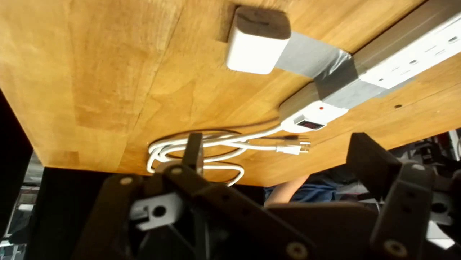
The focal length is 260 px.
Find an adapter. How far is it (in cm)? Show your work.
Pixel: (257, 50)
Edge pixels: (228, 36), (286, 44)
Apparent size = √((286 − 228)² + (44 − 36)²) = 59 px
Physical size ≈ 4.2 cm
Depth = focal length × physical size / apparent size = 260 × 4.2 / 59 = 18.5 cm
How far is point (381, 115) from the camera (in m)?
0.357
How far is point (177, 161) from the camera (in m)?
0.501
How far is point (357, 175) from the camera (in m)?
0.148
